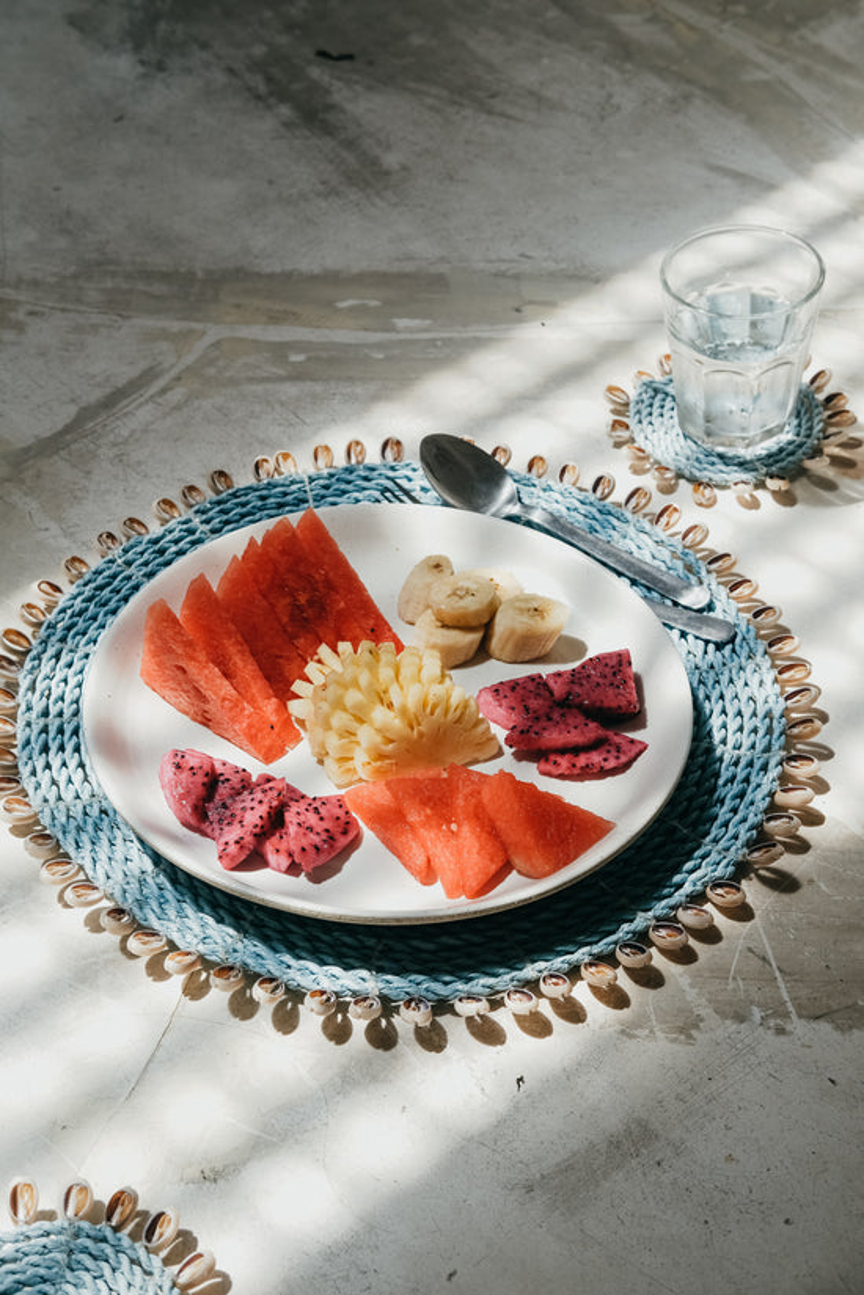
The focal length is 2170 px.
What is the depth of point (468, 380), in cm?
111.8
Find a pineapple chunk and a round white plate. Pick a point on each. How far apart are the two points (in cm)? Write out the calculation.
Pineapple chunk: pixel (387, 713), depth ~ 86.6 cm
Round white plate: pixel (385, 570), depth ~ 97.5 cm
Gap in the image plane ~ 6.1 cm
Depth gap = 97.5 - 86.6 = 10.9 cm
Straight-line distance = sqrt(gap in the image plane**2 + depth gap**2) = sqrt(6.1**2 + 10.9**2) = 12.5 cm
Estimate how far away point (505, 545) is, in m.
0.97
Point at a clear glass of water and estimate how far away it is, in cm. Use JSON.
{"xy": [739, 331], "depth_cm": 105.9}
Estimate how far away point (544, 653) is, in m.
0.93
